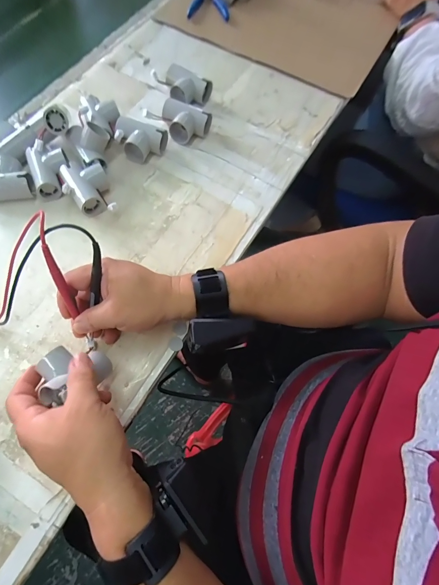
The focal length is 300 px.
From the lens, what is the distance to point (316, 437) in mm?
276

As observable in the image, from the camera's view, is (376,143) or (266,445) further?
(376,143)

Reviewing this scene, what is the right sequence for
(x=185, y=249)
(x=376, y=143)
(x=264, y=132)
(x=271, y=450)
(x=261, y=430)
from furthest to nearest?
(x=376, y=143) → (x=264, y=132) → (x=185, y=249) → (x=261, y=430) → (x=271, y=450)

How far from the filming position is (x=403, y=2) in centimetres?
66.9

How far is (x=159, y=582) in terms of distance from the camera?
193 millimetres

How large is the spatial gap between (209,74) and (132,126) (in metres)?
0.196

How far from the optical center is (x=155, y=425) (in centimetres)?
96.1

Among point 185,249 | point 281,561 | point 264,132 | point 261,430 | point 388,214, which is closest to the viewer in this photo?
point 281,561

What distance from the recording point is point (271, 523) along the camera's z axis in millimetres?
264

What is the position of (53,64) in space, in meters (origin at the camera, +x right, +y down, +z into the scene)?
(-0.361, -0.482, 0.637)

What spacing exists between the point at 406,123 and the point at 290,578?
0.752 meters

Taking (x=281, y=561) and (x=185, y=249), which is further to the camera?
(x=185, y=249)

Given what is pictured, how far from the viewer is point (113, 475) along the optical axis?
210 mm

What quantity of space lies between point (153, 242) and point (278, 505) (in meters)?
0.339

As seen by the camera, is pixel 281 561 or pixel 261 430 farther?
pixel 261 430

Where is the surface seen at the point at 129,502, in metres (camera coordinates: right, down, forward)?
(-0.071, 0.164, 0.206)

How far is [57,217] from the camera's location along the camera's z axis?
0.410 m

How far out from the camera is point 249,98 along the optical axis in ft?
1.811

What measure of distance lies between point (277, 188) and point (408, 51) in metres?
0.409

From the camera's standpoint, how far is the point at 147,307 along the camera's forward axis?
0.292 metres

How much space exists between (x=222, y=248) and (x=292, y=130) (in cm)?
25.7

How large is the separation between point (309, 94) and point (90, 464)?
25.26 inches

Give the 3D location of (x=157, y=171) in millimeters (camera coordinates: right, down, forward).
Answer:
(-101, -182, 464)
